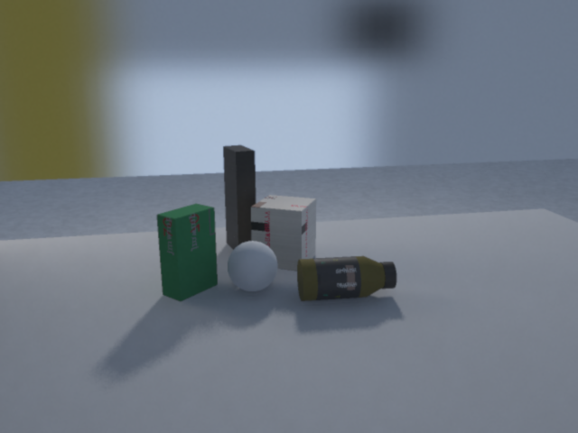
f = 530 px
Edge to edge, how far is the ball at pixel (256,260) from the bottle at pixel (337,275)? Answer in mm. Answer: 22 millimetres
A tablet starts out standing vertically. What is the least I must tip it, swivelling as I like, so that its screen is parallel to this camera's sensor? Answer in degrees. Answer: 16 deg
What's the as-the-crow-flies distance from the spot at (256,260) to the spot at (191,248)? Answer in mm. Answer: 72 millimetres
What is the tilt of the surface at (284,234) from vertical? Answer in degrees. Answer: 0 deg
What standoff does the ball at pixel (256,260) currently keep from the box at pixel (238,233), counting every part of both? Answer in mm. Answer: 85 millimetres
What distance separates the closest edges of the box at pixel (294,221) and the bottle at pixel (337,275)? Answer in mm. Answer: 55 millimetres
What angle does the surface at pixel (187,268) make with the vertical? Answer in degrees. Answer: 0 deg
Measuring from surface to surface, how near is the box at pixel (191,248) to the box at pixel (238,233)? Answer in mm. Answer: 89 millimetres
